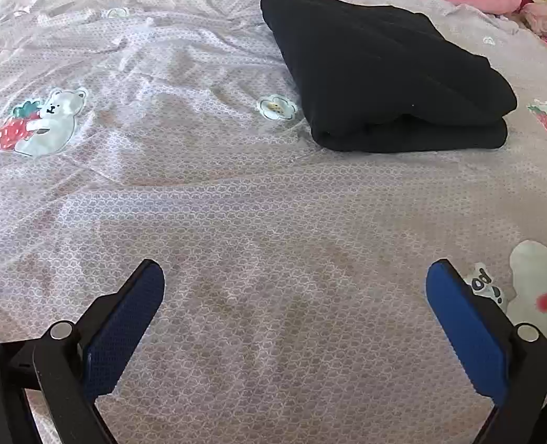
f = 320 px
**How far away does the pale pink bedspread seen at (199, 209) sit from the point where this was shot? Round it.**
19 cm

**I'd like the distance from the camera to the black garment seen at (385, 73). Round it.**
21 cm

